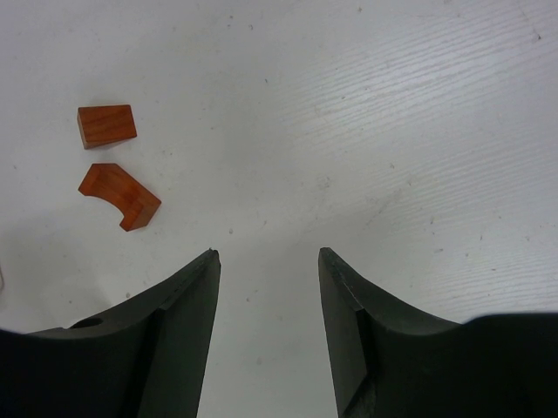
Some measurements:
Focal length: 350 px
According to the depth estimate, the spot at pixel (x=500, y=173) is 25.2 centimeters from the camera.
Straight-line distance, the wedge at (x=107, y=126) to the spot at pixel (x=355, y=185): 21.8 centimeters.
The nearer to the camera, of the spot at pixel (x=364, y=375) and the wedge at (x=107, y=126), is the spot at pixel (x=364, y=375).
